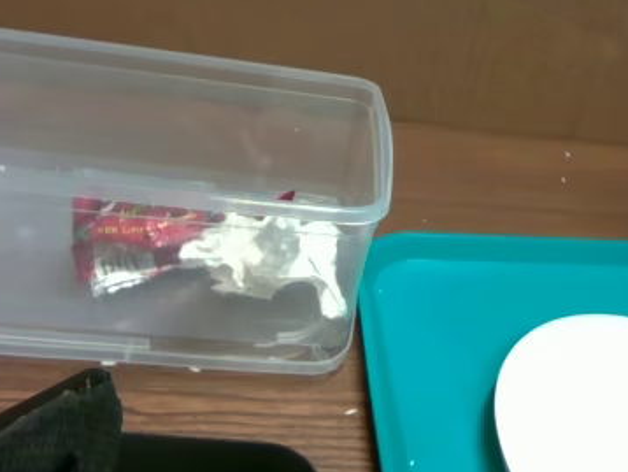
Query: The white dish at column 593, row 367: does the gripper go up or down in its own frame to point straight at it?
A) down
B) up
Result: A
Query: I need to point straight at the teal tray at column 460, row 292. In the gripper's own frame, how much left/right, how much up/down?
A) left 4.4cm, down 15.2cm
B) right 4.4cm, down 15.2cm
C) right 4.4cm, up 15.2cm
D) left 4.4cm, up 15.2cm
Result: B
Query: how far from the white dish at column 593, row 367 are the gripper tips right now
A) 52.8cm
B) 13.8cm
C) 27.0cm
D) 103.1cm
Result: C
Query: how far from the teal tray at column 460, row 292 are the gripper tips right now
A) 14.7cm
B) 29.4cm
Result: B
